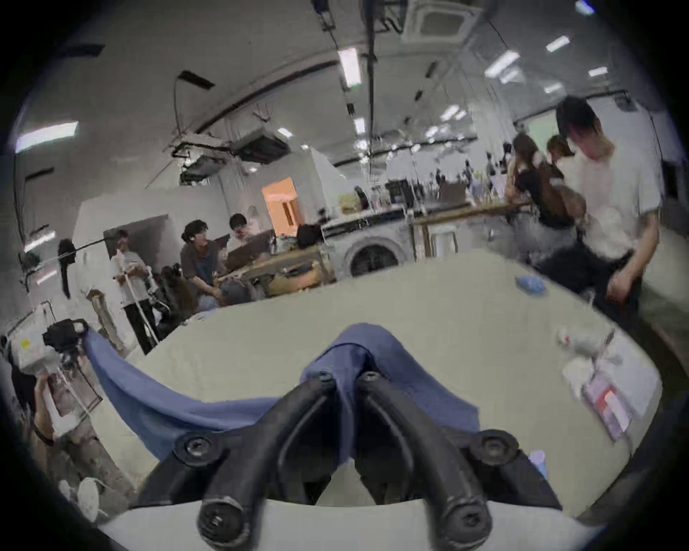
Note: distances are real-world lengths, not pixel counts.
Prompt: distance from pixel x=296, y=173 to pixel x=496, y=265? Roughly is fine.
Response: 20 ft

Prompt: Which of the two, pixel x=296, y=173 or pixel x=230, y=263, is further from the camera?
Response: pixel x=296, y=173

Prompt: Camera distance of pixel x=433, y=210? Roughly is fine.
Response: 4 ft

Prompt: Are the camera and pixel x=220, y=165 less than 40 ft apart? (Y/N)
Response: Y

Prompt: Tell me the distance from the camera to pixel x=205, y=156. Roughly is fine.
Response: 13 ft

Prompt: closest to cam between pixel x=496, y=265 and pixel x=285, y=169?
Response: pixel x=496, y=265

